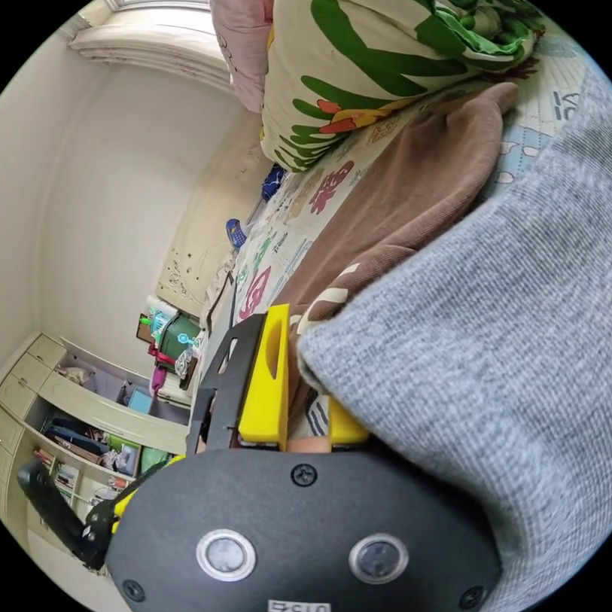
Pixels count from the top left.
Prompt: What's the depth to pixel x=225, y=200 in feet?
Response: 8.3 feet from the camera.

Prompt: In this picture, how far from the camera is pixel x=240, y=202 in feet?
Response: It's roughly 8.4 feet from the lens.

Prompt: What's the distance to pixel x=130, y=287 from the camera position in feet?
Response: That's 9.1 feet.

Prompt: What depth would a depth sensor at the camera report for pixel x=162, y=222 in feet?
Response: Pixel x=162, y=222 sits about 8.2 feet away.

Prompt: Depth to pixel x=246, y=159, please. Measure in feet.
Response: Looks like 7.7 feet.

